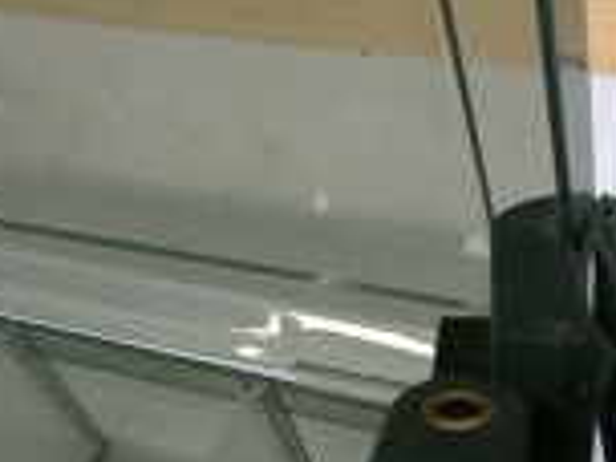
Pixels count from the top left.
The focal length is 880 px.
What distance is the spot at pixel column 374, row 74 from the camera at? Answer: Maybe 9.7 cm.
I need the actual distance from the spot at pixel column 119, row 95 to the spot at pixel column 573, row 378, not the on-screen one. Answer: That's roughly 7.5 cm.
Camera distance of the spot at pixel column 545, row 318? Answer: Maybe 7.7 cm.
the depth at the spot at pixel column 573, row 378? Answer: It's 7.3 cm away.
Need depth of the spot at pixel column 42, row 228 from the camera. Answer: 17.1 cm from the camera.
From the camera's viewpoint, is the spot at pixel column 569, row 459 closer in than the spot at pixel column 127, row 103? Write 1 for yes and 0 for no. Answer: 1
What's the camera depth reading for the spot at pixel column 119, row 95? Answer: Looks like 12.3 cm.
